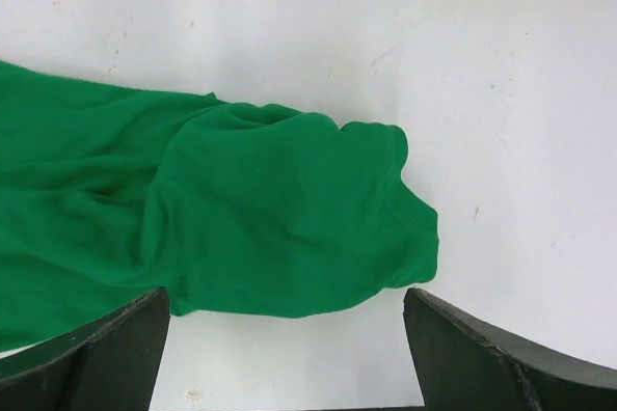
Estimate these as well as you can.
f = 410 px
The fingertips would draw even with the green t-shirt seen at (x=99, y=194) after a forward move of 146 mm.
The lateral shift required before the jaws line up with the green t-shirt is 143 mm to the left.
